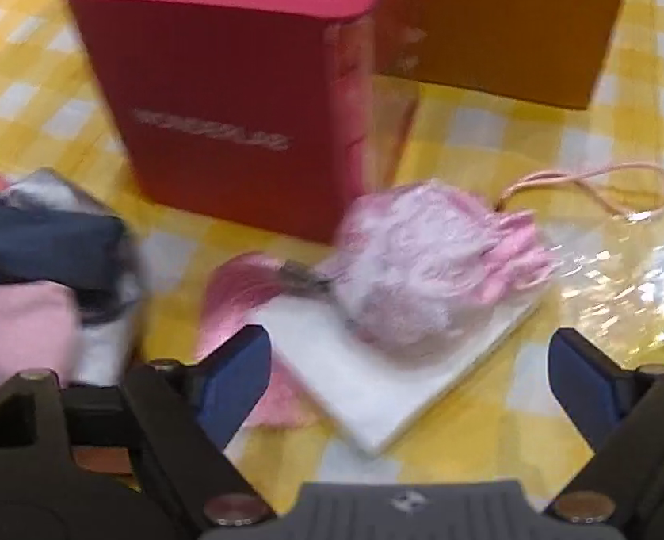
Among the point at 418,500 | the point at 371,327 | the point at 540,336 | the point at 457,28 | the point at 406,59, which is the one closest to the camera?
the point at 418,500

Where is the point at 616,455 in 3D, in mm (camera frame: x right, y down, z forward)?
(35, 25, 67)

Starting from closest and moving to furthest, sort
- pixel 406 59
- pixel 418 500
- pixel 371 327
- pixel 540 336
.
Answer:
1. pixel 418 500
2. pixel 371 327
3. pixel 540 336
4. pixel 406 59

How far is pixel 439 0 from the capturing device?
10.21 inches

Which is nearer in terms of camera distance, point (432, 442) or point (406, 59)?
point (432, 442)

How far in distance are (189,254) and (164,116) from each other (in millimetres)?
64

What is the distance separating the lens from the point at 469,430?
0.205m

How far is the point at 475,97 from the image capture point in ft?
0.978

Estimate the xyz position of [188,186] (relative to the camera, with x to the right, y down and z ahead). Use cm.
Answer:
(-6.3, -3.5, 25.1)

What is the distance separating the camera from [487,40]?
27.0cm

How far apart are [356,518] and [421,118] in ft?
0.850

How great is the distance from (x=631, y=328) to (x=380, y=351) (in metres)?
0.103

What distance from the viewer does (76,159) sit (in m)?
0.293

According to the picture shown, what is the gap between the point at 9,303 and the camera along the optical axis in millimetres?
190

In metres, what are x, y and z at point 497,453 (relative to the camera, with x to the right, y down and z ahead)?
(0.057, 0.066, 0.199)

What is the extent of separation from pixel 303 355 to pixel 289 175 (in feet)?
0.220

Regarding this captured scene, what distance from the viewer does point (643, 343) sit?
21.4cm

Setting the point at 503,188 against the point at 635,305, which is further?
the point at 503,188

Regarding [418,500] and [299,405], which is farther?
[299,405]

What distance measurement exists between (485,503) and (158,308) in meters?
0.203

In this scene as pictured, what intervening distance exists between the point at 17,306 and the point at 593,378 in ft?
0.602

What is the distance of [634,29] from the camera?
12.87 inches

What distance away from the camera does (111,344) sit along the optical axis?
214 mm
